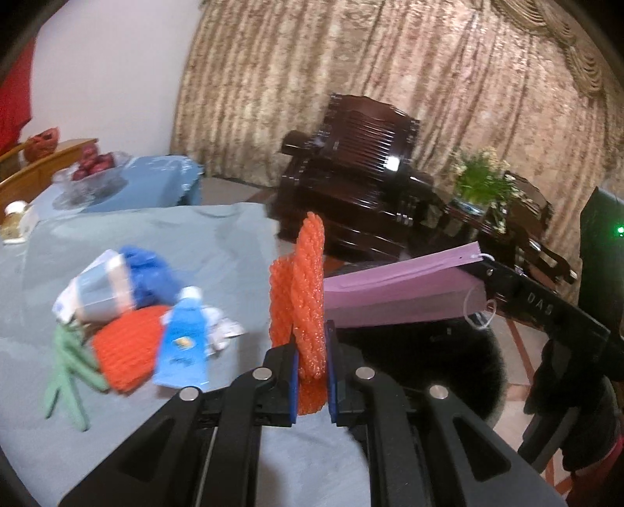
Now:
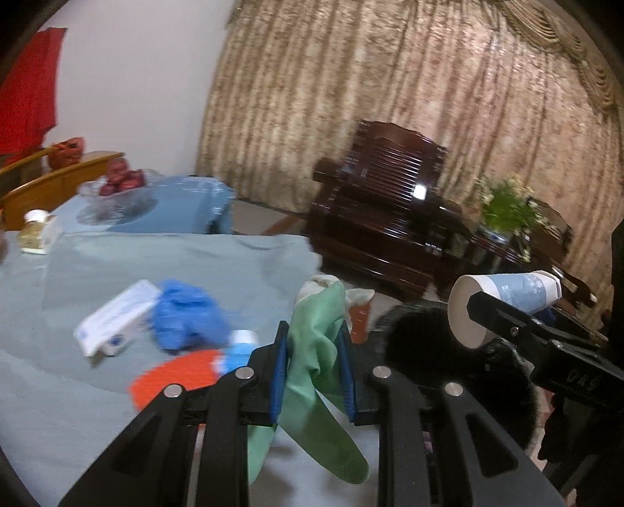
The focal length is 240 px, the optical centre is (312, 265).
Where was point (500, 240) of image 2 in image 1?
[475, 211]
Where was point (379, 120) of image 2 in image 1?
[352, 93]
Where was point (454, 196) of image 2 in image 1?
[428, 168]
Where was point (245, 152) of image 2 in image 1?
[217, 129]
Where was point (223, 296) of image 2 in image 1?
[179, 261]
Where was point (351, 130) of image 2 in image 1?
[323, 104]
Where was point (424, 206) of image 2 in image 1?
[396, 177]
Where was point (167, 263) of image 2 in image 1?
[132, 235]
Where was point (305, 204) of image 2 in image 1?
[278, 178]
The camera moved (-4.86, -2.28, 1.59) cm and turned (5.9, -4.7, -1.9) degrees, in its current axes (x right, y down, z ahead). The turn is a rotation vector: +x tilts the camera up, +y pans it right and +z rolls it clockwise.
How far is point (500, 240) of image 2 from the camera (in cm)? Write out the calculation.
Same point in image 1: (475, 211)
Lens distortion: too large to triangulate
Depth by eye ≈ 119.3 cm
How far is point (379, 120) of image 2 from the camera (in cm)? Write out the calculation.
Same point in image 1: (352, 93)
Lens distortion: too large to triangulate
Depth by eye ≈ 156.6 cm
